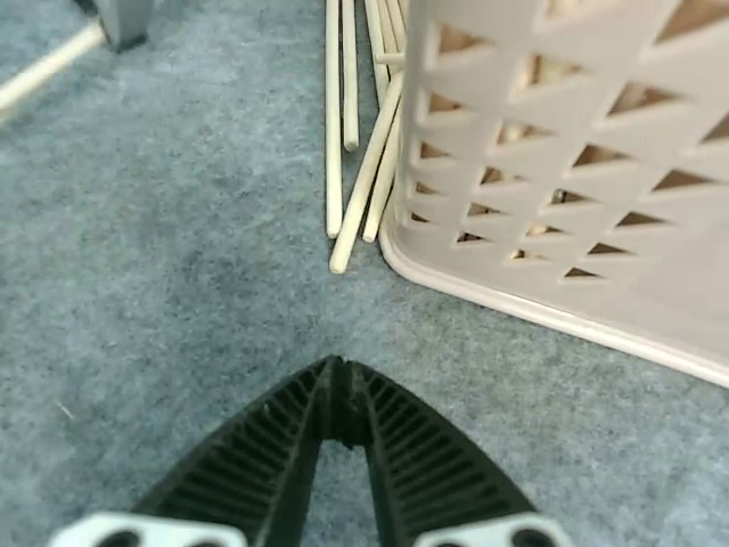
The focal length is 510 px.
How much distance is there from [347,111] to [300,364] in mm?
103

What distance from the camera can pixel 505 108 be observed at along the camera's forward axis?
0.322 feet

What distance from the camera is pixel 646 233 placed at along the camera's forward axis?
115 mm

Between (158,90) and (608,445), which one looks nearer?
(608,445)

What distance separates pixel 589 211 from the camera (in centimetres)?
11.6

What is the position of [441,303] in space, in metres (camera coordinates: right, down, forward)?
(0.021, 0.010, 0.173)

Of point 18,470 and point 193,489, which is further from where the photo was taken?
point 18,470

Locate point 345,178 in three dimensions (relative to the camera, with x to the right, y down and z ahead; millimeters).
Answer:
(-12, -37, 196)

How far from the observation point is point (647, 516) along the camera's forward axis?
145 mm

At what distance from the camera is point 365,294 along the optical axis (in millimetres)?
173

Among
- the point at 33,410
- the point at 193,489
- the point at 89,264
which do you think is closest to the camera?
the point at 193,489

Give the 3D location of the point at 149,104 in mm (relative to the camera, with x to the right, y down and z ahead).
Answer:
(-92, -68, 208)

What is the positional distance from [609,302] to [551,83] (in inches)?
3.26

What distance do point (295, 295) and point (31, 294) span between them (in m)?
0.086

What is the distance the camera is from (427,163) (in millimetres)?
123

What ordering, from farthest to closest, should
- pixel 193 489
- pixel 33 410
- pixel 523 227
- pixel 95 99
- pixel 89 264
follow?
pixel 95 99, pixel 89 264, pixel 33 410, pixel 523 227, pixel 193 489

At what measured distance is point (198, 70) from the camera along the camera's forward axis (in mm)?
218

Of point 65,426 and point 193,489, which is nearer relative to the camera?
point 193,489

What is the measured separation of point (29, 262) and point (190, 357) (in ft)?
0.221

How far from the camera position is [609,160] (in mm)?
103

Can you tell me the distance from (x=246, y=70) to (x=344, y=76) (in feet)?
0.139

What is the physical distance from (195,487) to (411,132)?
0.083 meters

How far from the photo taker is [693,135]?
8.7 cm
